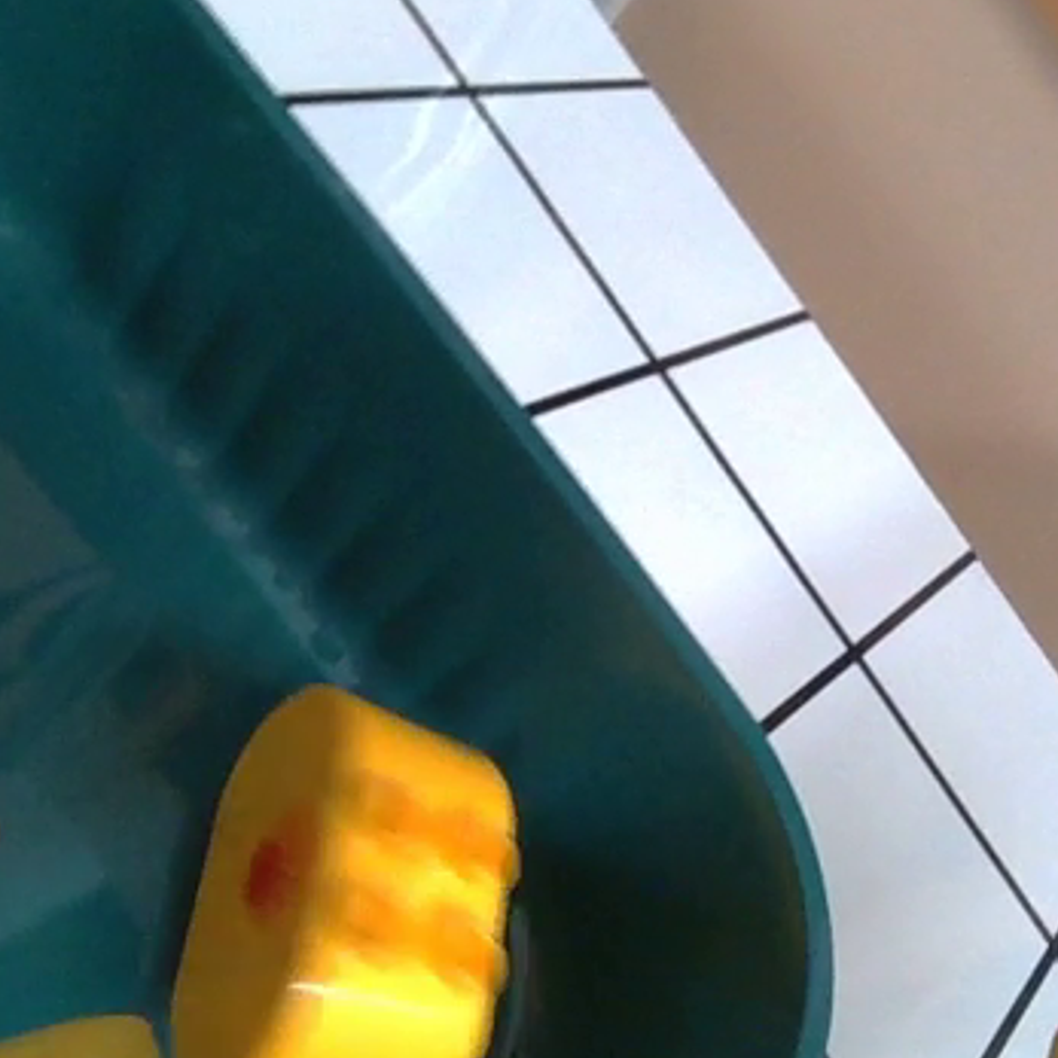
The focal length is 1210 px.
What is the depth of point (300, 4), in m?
0.325
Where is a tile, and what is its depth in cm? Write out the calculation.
Pixel: (846, 498)
Edge pixels: (742, 348), (912, 594)
Apparent size = √((912 − 742)² + (594 − 348)²) = 299 px
Real size ≈ 9.4 cm
Distance = focal length × real size / apparent size = 1210 × 9.4 / 299 = 38.0 cm
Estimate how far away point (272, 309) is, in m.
0.213
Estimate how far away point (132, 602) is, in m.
0.215
